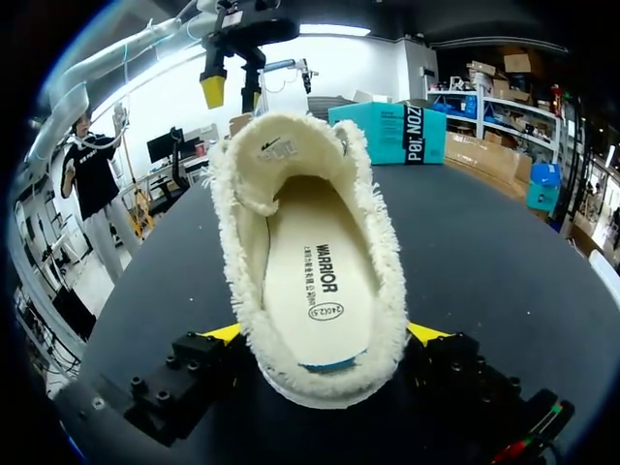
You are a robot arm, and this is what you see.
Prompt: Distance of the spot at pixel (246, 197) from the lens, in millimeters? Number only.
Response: 103

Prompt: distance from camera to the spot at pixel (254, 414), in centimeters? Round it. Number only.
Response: 7

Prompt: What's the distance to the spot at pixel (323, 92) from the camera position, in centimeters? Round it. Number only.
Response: 241

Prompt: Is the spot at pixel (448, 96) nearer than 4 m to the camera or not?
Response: yep

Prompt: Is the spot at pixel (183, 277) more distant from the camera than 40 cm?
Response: nope

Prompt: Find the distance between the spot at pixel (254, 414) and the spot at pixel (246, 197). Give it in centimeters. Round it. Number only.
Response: 12

